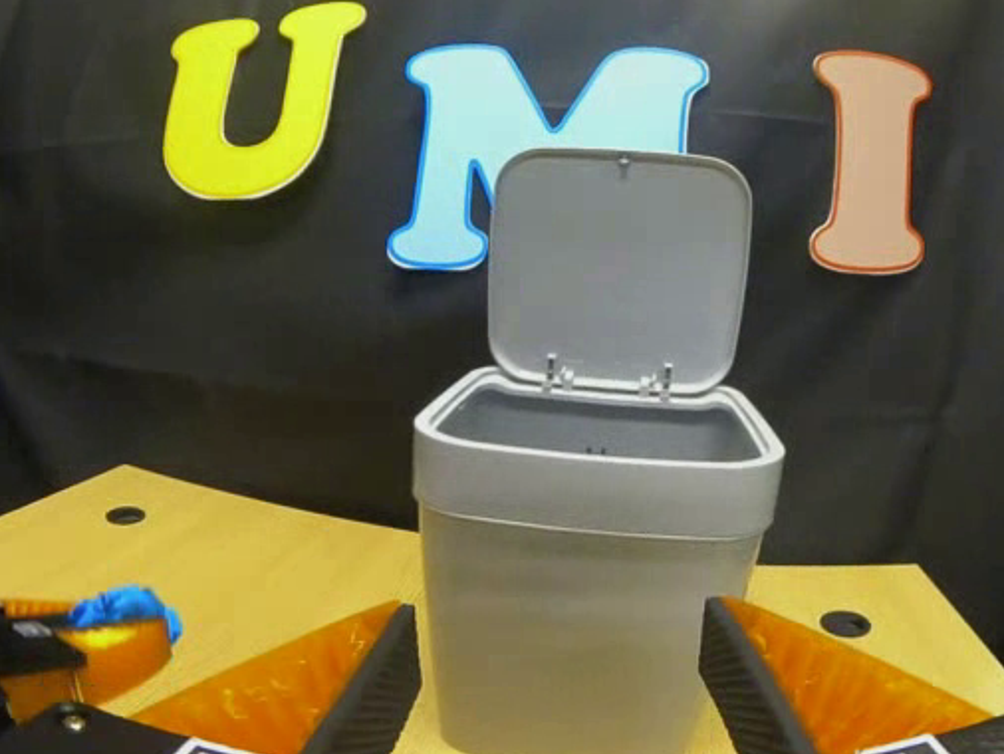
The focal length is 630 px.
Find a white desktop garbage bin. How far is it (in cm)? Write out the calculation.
Position in the image: (538, 536)
Opposite edges: (415, 459), (782, 459)
Size in pixels = 782 - 415 = 367 px
Physical size ≈ 19.2 cm
Depth = focal length · physical size / size in pixels = 630 · 19.2 / 367 = 33.0 cm
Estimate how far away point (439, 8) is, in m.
0.667
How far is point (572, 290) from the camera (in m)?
0.474
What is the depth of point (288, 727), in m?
0.084
